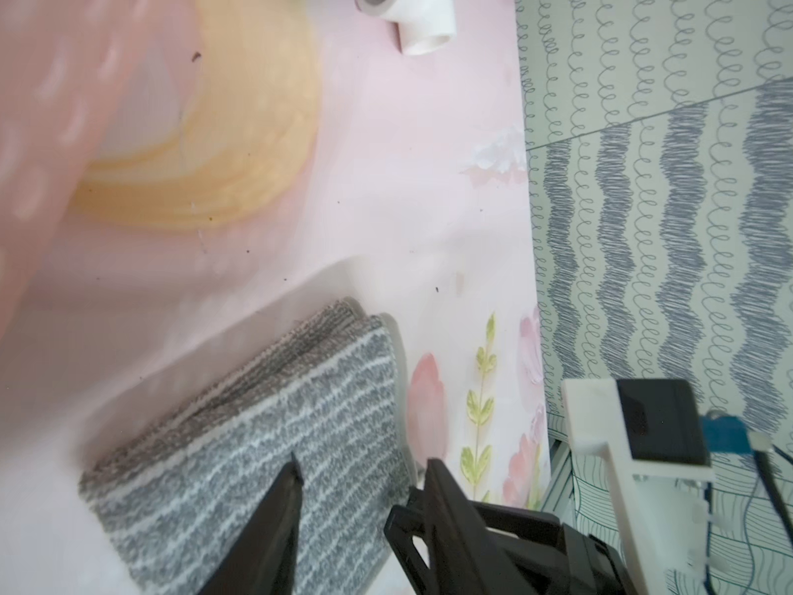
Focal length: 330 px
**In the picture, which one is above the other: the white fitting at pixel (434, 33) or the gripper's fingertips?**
The white fitting at pixel (434, 33)

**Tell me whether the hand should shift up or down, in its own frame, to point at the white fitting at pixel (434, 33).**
up

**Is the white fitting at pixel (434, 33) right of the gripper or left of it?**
right

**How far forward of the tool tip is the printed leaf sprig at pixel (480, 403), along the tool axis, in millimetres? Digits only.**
158

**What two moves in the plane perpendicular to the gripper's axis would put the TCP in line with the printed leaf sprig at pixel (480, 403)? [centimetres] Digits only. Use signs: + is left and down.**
(-10.2, 12.8)

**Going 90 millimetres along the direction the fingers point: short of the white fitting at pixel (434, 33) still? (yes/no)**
Yes

